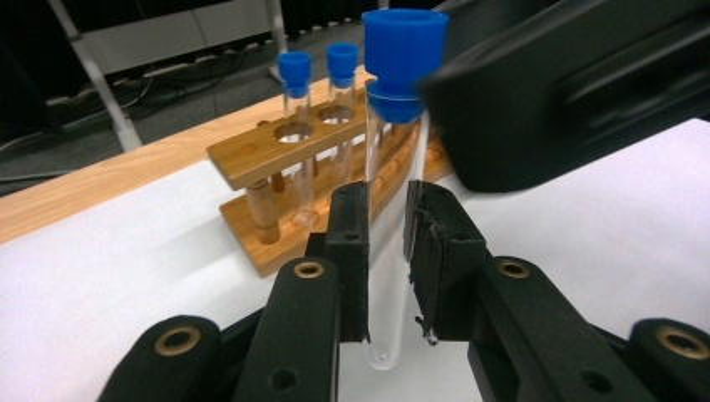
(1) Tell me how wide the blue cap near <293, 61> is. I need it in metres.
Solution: Approx. 0.015 m
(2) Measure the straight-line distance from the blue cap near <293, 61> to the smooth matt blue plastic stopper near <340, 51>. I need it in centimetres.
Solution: Approx. 2.6 cm
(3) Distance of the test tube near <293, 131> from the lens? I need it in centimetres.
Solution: Approx. 20.8 cm
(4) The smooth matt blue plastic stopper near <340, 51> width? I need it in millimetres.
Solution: Approx. 14 mm
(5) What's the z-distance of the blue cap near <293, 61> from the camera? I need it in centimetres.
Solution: Approx. 18.1 cm
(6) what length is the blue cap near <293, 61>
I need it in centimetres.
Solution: Approx. 2.1 cm
